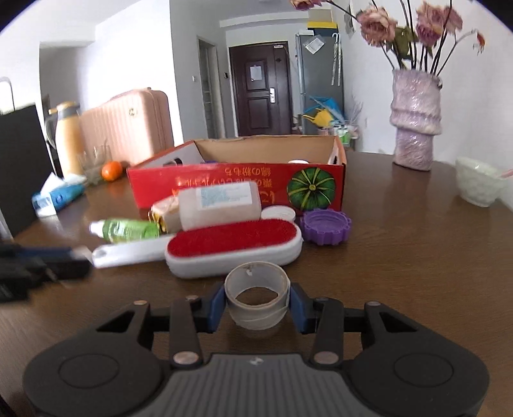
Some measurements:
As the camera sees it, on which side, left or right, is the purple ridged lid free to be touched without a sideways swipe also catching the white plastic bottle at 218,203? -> right
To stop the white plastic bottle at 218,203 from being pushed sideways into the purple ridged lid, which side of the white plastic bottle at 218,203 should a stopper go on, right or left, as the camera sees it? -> right
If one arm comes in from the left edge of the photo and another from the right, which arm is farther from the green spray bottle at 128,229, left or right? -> right
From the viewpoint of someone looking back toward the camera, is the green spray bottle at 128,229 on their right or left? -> right
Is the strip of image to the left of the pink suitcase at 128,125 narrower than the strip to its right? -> yes
